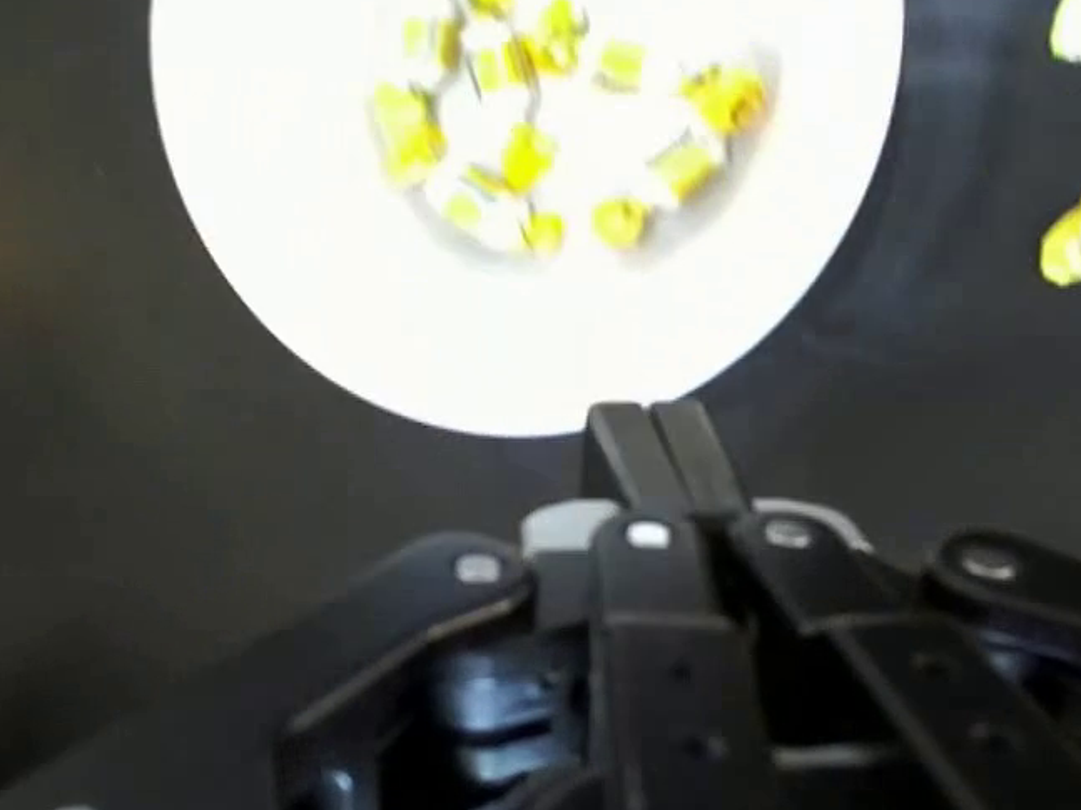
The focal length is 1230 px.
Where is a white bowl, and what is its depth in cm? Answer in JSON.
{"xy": [461, 336], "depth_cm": 30.8}
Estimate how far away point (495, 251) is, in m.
0.327
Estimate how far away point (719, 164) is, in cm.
30.7
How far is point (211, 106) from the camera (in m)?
0.288
